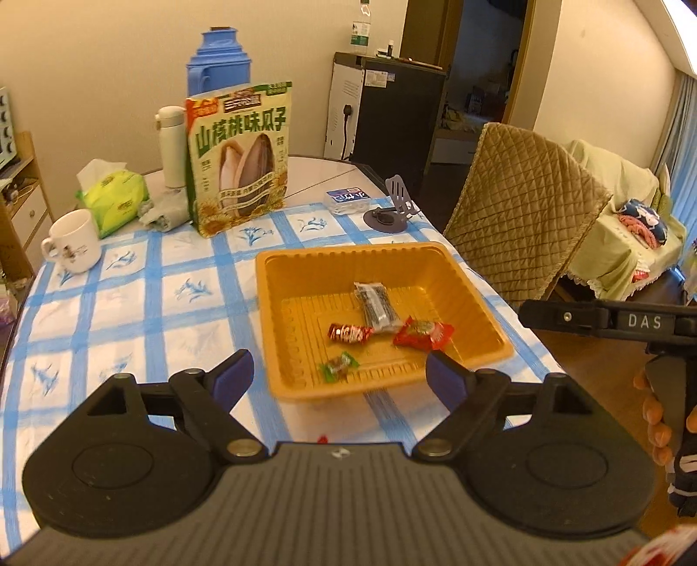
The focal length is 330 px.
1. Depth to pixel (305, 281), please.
44.0 centimeters, roughly.
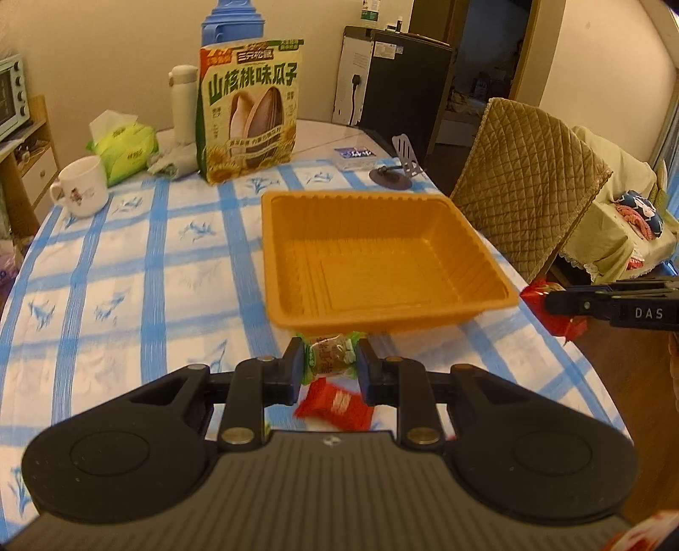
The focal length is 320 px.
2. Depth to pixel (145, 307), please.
32.1 centimeters, roughly.
